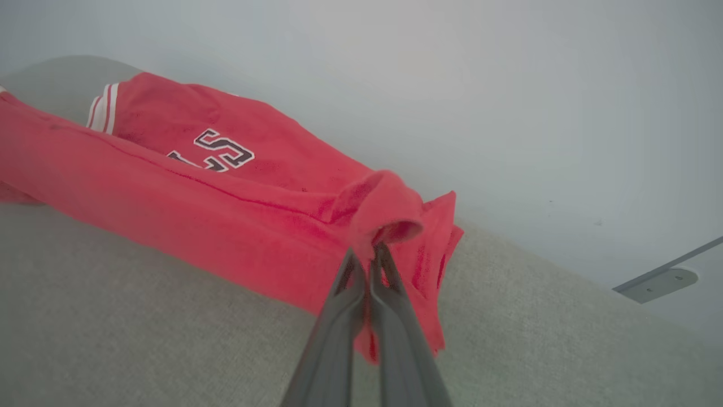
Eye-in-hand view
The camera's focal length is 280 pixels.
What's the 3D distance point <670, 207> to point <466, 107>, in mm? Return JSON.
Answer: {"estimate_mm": 263}
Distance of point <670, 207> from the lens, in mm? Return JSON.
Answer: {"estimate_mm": 310}
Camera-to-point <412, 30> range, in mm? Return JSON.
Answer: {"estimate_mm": 305}
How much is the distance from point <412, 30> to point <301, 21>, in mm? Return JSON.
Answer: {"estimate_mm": 149}
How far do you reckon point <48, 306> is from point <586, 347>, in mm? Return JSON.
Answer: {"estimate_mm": 415}
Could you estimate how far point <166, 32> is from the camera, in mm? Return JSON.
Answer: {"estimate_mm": 477}
